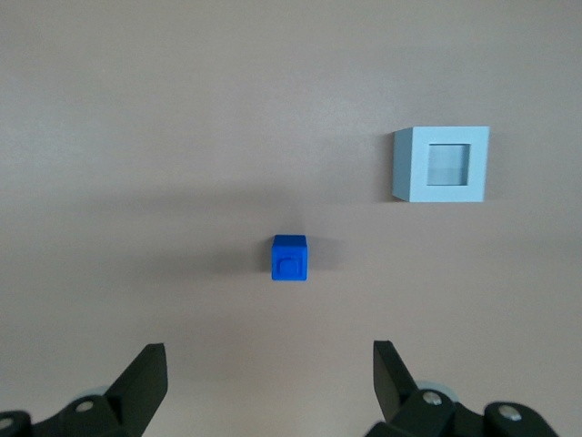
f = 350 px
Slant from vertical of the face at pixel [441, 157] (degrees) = 87
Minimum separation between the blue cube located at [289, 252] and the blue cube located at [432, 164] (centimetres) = 13.0
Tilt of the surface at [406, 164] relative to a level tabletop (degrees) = 87
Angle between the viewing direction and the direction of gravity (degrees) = 10
